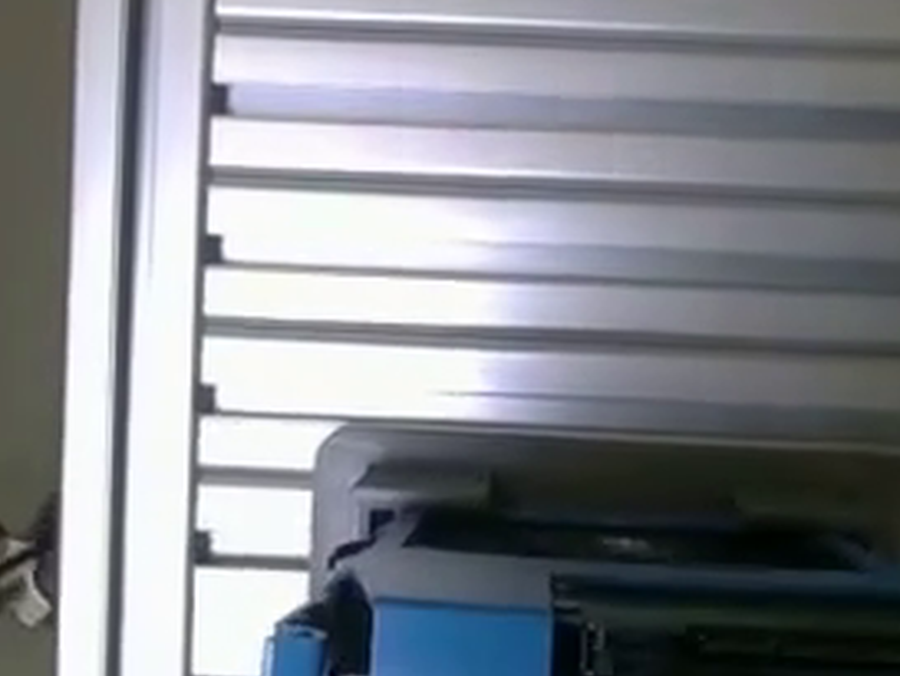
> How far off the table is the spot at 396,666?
16.0 cm
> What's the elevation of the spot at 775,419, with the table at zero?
0.0 cm
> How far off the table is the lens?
34.8 cm
